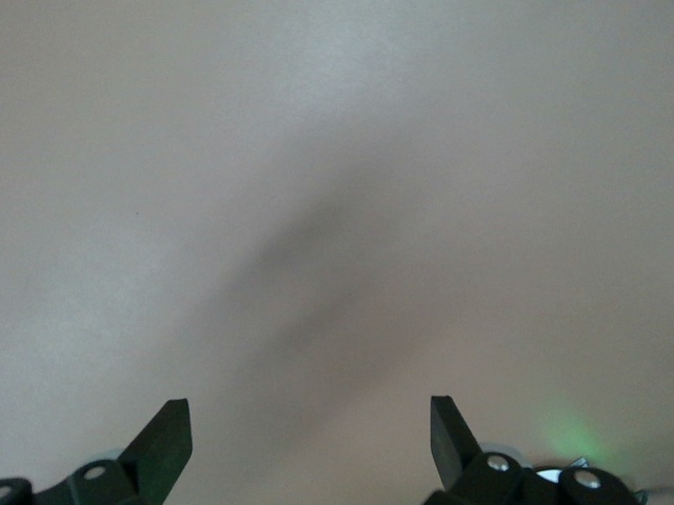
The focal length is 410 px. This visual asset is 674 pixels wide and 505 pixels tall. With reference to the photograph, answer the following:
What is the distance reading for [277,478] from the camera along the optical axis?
0.617 metres

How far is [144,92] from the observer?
43.3 cm

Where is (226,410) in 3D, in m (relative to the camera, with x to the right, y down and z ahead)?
(-0.159, 0.222, 0.574)

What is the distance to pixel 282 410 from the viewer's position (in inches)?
22.69

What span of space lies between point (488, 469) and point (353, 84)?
41.2 centimetres

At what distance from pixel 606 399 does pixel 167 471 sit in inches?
25.77

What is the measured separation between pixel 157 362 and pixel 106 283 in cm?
12.5

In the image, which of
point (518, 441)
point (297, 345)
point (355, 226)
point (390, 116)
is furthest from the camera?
point (518, 441)

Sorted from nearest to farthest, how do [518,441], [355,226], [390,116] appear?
[390,116]
[355,226]
[518,441]

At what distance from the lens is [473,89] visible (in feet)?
1.454

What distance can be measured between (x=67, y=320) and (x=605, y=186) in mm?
689

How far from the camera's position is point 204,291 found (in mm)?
513

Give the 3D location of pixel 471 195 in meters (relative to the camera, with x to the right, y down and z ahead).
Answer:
(0.156, -0.070, 0.482)

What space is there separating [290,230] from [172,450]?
37.0cm

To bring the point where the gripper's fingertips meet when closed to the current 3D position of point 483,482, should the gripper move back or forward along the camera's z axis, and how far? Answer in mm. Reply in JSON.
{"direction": "back", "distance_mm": 66}

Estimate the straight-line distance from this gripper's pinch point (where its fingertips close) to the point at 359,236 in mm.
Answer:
343

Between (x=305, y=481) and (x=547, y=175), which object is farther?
(x=305, y=481)

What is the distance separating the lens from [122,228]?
483 millimetres

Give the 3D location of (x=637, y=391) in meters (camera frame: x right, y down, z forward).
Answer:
(0.432, 0.200, 0.585)

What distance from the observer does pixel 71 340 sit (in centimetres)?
53.1

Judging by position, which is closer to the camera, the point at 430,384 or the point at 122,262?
the point at 122,262

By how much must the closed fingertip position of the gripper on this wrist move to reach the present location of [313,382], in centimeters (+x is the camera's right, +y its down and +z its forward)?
(-2.5, 11.8, 39.9)

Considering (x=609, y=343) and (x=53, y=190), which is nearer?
(x=53, y=190)

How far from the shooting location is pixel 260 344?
21.28 inches

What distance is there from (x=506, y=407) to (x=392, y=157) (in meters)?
0.399

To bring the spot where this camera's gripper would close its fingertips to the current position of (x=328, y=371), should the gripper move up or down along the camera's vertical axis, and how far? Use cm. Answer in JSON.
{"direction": "down", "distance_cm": 10.2}

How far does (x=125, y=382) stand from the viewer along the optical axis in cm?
55.4
